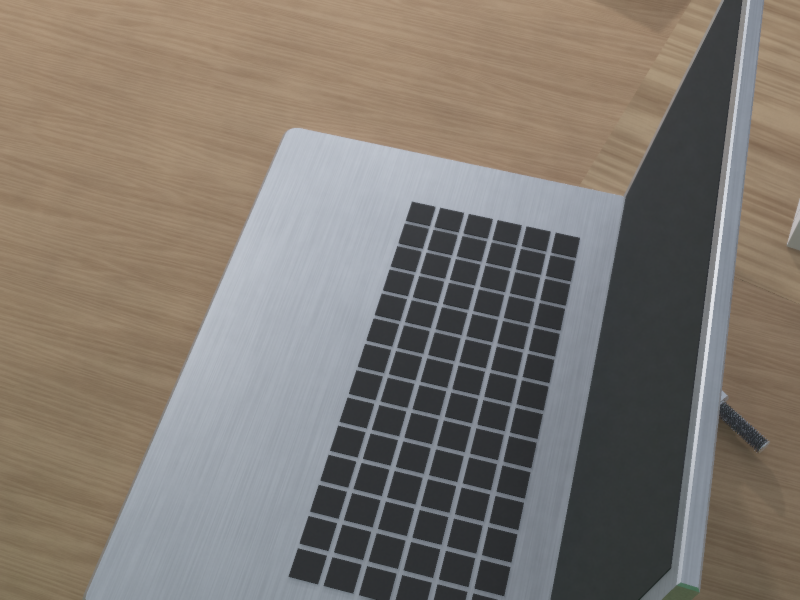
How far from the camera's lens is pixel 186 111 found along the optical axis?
0.794 metres

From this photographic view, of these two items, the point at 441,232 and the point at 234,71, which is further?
the point at 234,71

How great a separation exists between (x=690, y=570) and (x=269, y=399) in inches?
12.86

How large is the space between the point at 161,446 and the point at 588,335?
0.259 meters

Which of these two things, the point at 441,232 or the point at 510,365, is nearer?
the point at 510,365

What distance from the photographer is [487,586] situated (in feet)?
1.930

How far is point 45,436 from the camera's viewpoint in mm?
646

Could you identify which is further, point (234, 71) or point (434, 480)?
point (234, 71)

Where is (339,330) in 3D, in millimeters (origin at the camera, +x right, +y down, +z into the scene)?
(-36, 18, 678)

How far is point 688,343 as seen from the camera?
44.9 cm

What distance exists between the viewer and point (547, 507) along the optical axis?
2.020 ft

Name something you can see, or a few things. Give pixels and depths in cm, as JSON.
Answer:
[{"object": "laptop", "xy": [456, 375], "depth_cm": 66.1}]

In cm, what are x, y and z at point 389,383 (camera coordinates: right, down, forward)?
(-0.6, 4.9, 65.7)

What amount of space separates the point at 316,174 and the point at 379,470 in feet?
0.723

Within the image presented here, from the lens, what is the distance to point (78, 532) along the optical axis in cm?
61.3

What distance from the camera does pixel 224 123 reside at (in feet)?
2.587

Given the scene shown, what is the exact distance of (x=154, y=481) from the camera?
61.8 cm

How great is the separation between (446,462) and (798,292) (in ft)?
0.860
